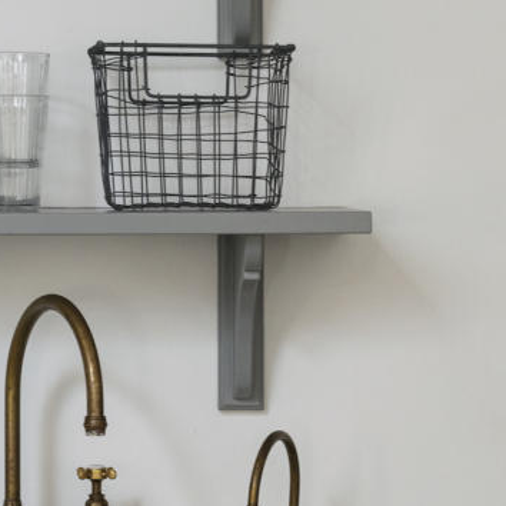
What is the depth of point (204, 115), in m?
2.30
